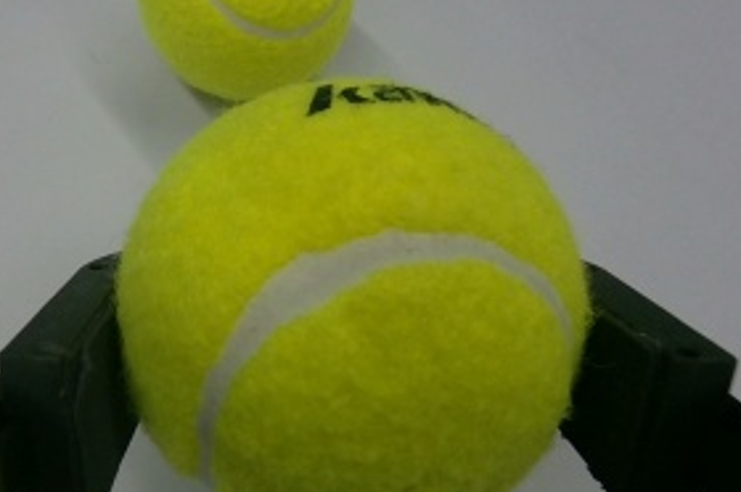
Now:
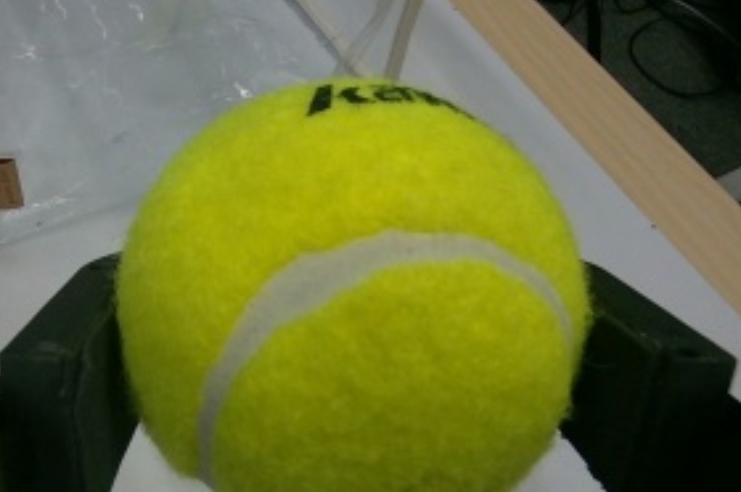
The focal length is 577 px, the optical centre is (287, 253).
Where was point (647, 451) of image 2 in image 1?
on the gripper
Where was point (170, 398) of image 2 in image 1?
on the gripper
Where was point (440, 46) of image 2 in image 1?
out of view
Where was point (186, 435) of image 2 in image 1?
on the gripper
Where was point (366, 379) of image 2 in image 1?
moved
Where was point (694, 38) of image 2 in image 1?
out of view
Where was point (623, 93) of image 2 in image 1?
out of view
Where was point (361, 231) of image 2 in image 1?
moved
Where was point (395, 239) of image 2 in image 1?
moved
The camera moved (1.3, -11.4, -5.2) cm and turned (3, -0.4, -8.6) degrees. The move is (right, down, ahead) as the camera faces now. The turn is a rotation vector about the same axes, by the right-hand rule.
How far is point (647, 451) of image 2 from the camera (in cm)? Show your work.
In image 1: it moves with the camera, so can't triangulate
Estimated depth ~ 7.1 cm
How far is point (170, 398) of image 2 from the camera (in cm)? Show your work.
In image 1: it moves with the camera, so can't triangulate
Estimated depth ~ 6.8 cm
